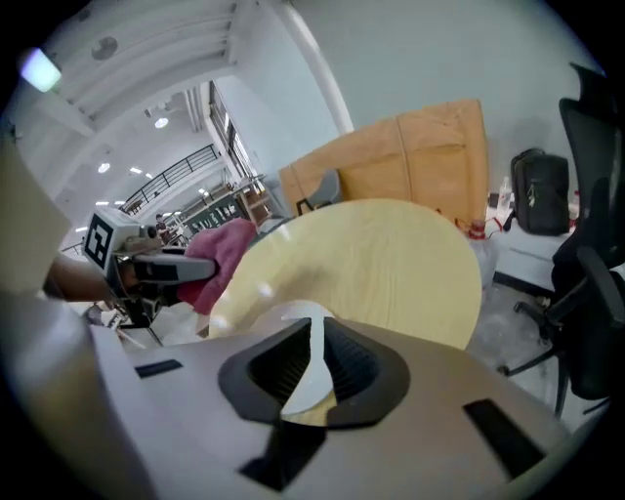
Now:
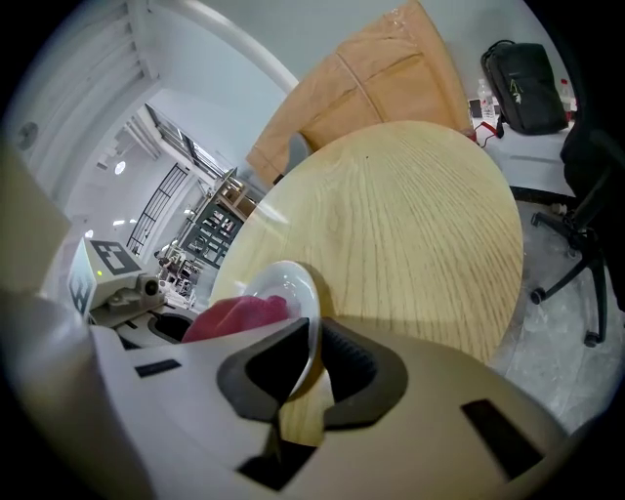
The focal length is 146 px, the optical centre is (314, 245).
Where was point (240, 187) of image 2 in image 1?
[261, 191]
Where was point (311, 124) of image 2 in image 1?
[349, 168]
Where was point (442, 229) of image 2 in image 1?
[432, 302]
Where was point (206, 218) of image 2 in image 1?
[220, 206]
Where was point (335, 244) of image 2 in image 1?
[361, 289]
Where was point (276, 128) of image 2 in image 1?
[318, 158]
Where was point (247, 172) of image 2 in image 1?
[274, 182]
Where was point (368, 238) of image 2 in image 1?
[385, 293]
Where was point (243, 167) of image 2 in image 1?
[273, 177]
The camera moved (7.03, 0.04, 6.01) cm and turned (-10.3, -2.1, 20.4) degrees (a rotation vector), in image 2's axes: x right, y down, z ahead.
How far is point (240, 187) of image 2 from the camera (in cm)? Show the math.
Match in image 1: (261, 191)
Lens distortion: too large to triangulate
Estimated depth: about 204.8 cm
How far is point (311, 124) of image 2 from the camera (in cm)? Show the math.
Match in image 1: (349, 168)
Lens distortion: too large to triangulate
Estimated depth: about 79.4 cm
